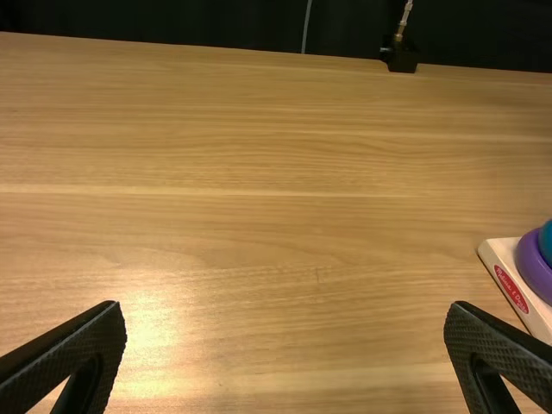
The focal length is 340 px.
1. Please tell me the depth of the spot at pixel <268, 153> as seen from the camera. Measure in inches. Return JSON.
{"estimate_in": 14.0}
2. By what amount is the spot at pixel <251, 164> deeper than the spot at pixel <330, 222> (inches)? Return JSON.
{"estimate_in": 1.9}
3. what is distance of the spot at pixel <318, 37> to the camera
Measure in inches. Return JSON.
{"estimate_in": 22.2}
